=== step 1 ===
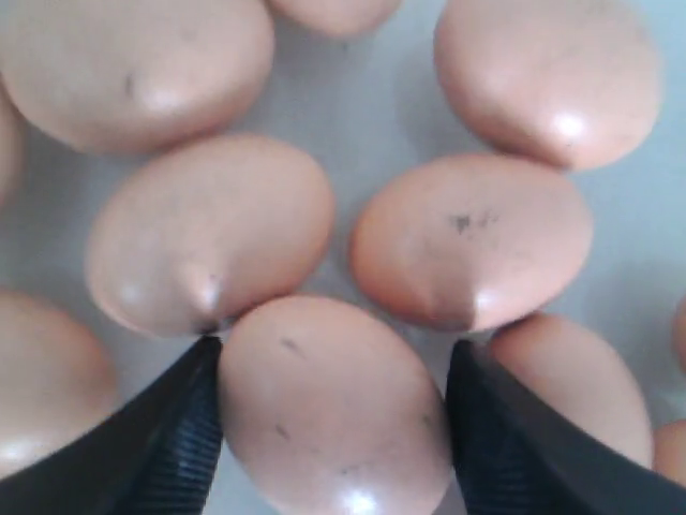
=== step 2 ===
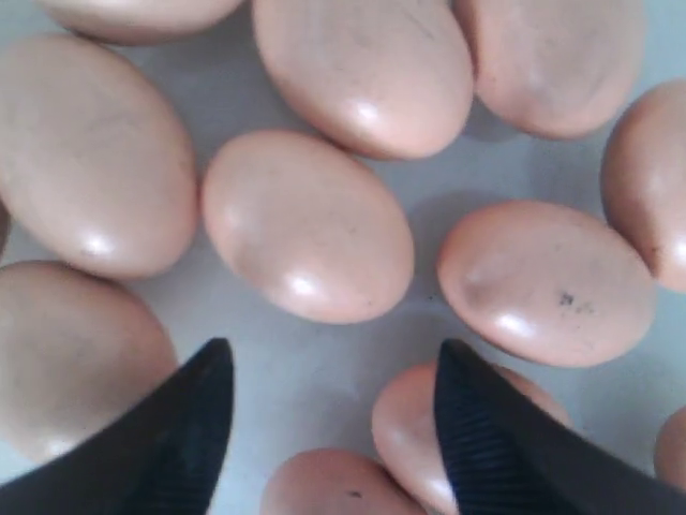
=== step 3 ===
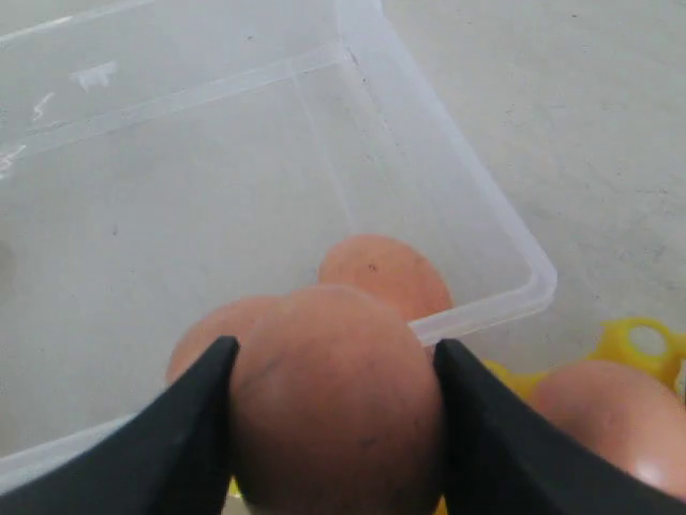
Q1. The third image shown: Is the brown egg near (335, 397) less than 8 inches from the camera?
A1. Yes

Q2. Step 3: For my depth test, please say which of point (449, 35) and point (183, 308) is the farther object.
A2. It's point (449, 35).

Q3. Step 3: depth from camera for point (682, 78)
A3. Close to 11.4 inches.

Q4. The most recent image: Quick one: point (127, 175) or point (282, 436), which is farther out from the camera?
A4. Point (127, 175), it's more distant.

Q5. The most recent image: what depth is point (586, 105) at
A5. 11.3 inches, roughly.

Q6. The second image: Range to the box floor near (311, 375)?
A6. I'd say 6.6 inches.

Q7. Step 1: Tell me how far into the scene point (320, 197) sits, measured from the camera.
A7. 4.8 inches, roughly.

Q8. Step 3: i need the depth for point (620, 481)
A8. 2.7 inches, roughly.

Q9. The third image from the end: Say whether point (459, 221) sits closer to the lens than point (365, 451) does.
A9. No

